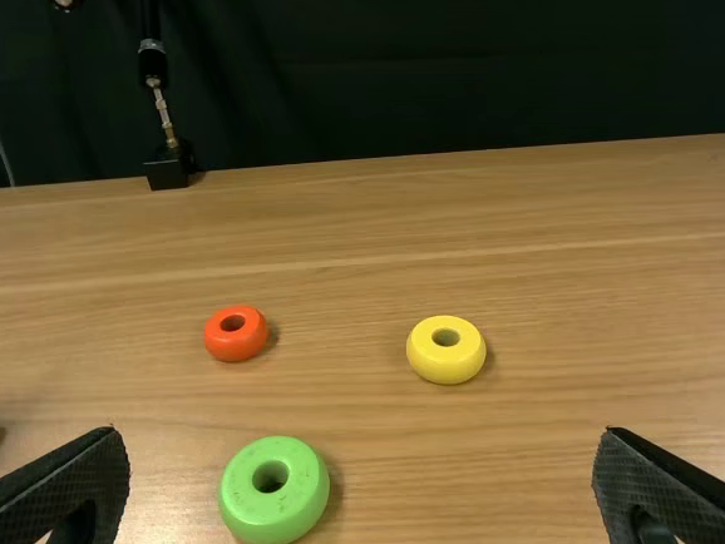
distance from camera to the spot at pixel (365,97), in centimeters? about 67.4 centimeters
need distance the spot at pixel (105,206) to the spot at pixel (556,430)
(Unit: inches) about 20.4 inches
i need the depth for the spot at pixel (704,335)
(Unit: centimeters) about 31.6 centimeters
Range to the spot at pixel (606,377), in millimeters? about 293 millimeters
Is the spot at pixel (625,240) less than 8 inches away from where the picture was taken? no
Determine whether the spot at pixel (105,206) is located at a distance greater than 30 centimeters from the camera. yes
